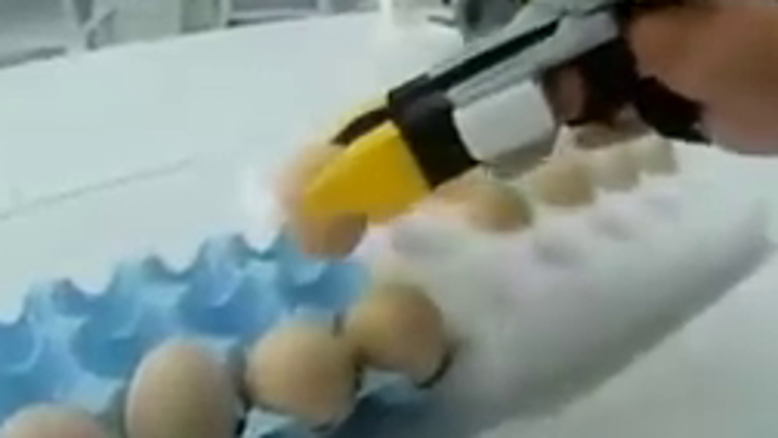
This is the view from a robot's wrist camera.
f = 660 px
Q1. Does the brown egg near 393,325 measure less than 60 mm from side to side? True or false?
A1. true

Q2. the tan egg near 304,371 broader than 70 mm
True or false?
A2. false

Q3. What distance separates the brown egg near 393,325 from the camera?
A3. 246 mm

